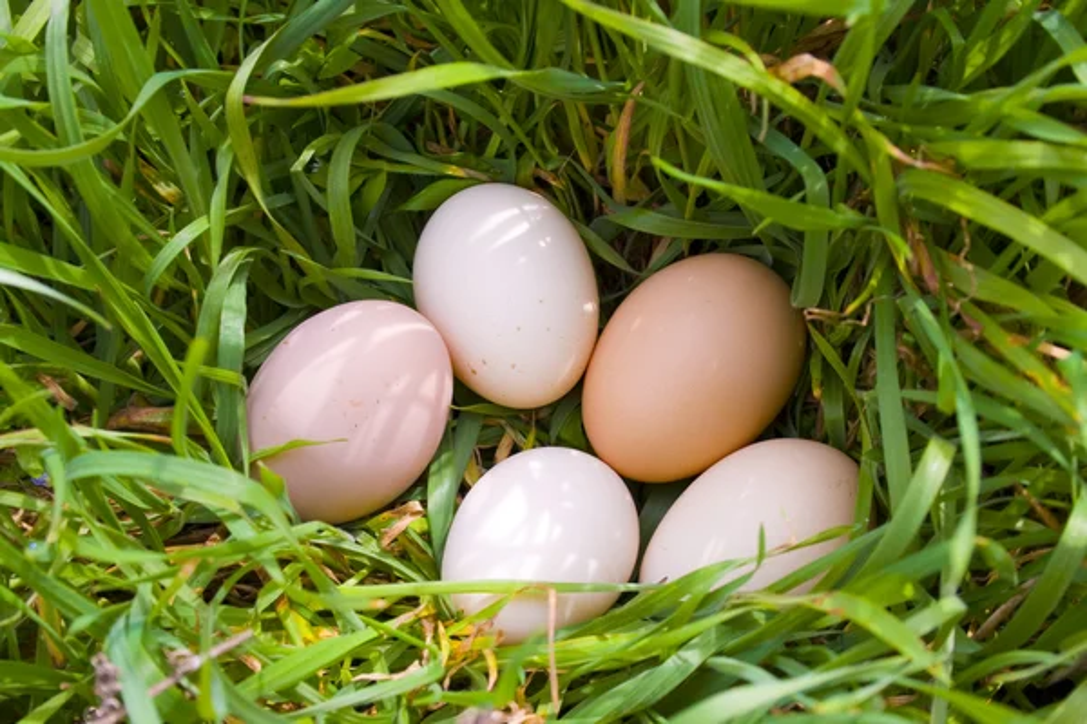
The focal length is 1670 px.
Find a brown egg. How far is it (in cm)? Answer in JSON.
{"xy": [692, 368], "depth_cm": 37.3}
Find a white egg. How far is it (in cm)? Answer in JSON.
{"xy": [508, 294], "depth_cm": 38.1}
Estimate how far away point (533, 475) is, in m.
0.376
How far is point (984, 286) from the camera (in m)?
0.328
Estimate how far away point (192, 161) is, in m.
0.378
